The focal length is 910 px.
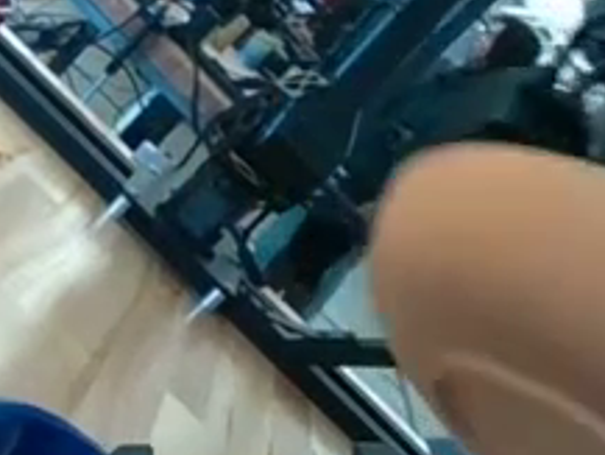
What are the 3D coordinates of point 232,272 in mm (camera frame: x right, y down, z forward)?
(-61, 39, 768)

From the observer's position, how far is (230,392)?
0.641 metres

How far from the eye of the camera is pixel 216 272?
750mm

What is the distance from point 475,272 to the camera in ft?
0.713

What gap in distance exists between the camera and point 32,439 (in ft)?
1.213

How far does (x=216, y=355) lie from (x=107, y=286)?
112mm

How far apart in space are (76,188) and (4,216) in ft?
0.494

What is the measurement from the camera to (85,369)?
1.617ft

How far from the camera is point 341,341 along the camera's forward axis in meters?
0.780

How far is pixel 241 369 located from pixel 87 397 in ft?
0.791

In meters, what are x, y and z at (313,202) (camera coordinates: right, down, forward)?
(0.006, -0.019, 0.780)

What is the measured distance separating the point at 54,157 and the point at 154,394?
261 millimetres

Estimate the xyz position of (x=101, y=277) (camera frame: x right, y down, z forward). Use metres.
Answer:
(-0.139, 0.035, 0.611)

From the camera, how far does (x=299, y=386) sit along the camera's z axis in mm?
782

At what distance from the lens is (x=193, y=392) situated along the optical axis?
590 millimetres

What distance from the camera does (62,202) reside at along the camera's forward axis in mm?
658

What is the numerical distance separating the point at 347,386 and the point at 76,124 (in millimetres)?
333

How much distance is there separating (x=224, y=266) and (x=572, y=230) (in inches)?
22.53
